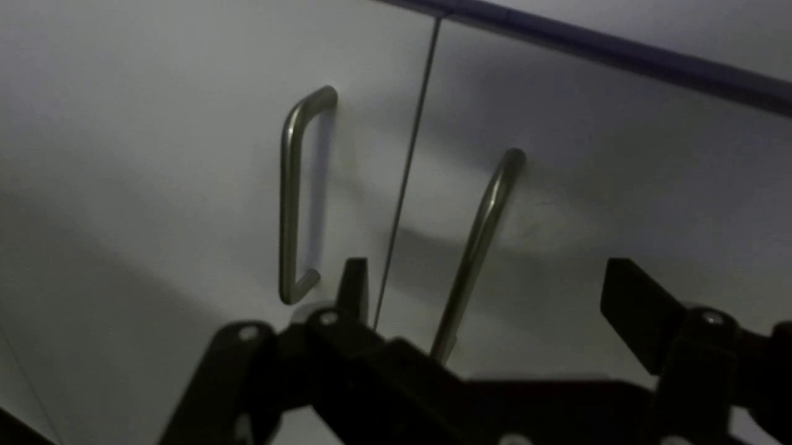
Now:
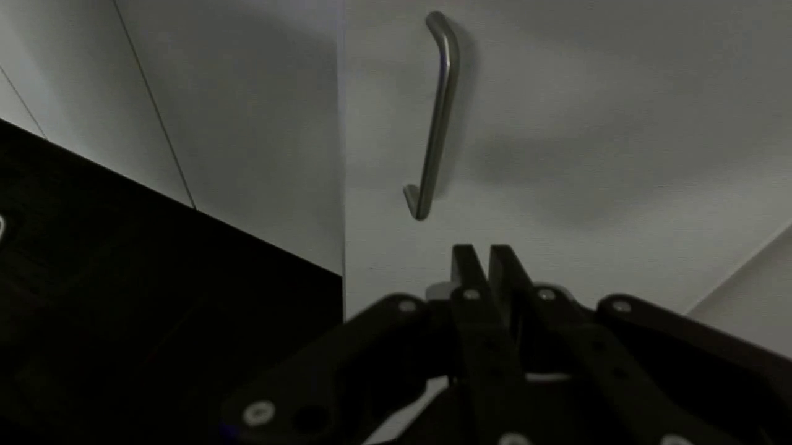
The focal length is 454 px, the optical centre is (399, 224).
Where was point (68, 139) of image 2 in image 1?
out of view
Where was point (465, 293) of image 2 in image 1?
on the gripper
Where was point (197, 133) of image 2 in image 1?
[65, 381]
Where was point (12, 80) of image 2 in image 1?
out of view
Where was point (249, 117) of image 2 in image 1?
[137, 387]
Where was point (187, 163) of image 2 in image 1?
[55, 406]
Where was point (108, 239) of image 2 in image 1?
out of view
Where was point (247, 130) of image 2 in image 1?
[135, 399]
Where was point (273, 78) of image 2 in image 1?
[171, 357]
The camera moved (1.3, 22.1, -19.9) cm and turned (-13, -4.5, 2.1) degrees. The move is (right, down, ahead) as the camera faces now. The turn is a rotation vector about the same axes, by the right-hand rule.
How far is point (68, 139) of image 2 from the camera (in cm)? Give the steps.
Same point in image 1: out of view, so can't triangulate
Estimated depth ~ 101.0 cm
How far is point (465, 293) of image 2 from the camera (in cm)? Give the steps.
Same point in image 1: it moves with the camera, so can't triangulate
Estimated depth ~ 12.8 cm
